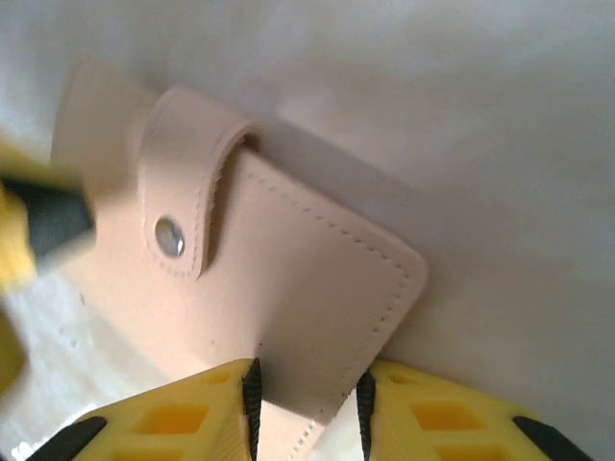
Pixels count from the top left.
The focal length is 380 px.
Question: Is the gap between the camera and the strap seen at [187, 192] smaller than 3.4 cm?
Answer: no

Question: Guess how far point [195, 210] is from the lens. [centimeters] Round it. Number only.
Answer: 8

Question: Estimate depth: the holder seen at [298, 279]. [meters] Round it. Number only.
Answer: 0.08

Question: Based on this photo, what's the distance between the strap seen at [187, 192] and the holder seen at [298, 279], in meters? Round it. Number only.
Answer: 0.03

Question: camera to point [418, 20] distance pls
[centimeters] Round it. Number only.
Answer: 6

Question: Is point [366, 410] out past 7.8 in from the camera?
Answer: no

